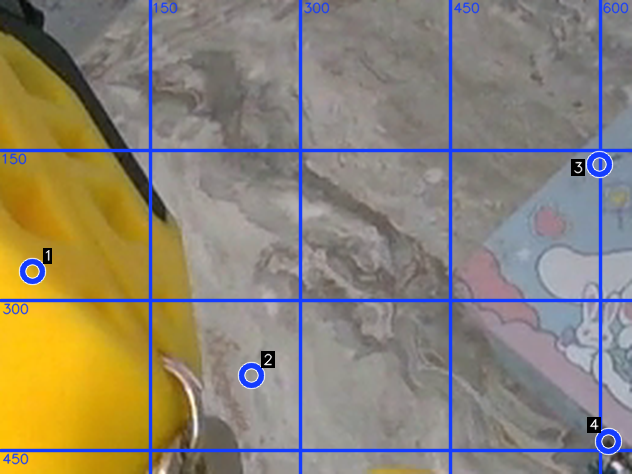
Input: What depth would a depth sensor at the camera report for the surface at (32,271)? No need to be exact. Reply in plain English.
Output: The surface at (32,271) has a depth from the camera of 9 centimetres.
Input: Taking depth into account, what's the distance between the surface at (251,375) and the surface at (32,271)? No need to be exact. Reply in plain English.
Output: The direct distance between the surface at (251,375) and the surface at (32,271) works out to 43 centimetres.
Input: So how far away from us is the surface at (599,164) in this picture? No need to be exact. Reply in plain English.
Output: The camera sees the surface at (599,164) at a depth of 41 centimetres.
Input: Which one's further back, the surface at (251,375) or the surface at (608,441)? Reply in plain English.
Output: Out of the surface at (251,375) and the surface at (608,441), the one further from the camera is the surface at (251,375).
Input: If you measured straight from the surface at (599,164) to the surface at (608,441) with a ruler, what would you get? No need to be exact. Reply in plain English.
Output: The surface at (599,164) and the surface at (608,441) sit about 11 centimetres from each other.
